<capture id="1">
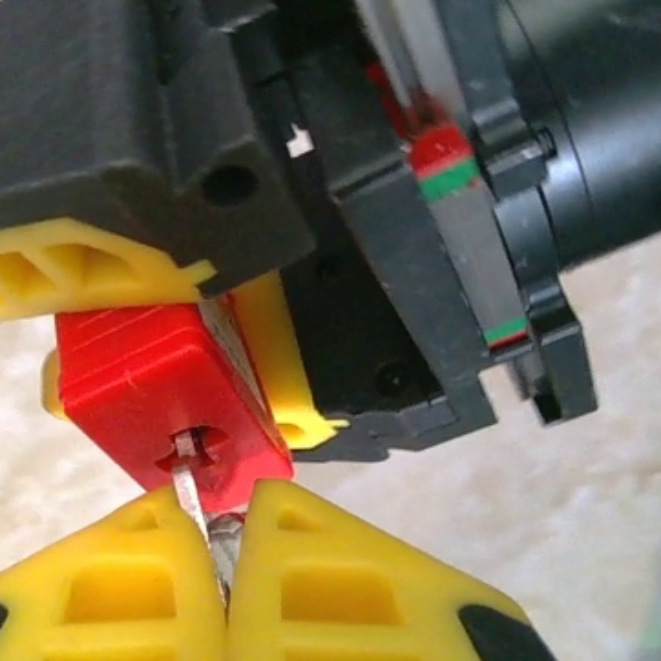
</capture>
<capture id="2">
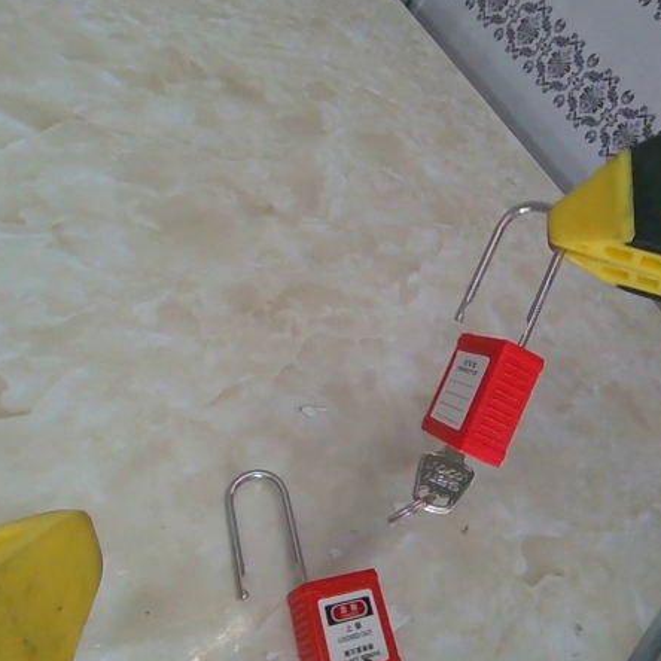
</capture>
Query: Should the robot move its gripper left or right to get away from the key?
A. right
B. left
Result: B. left
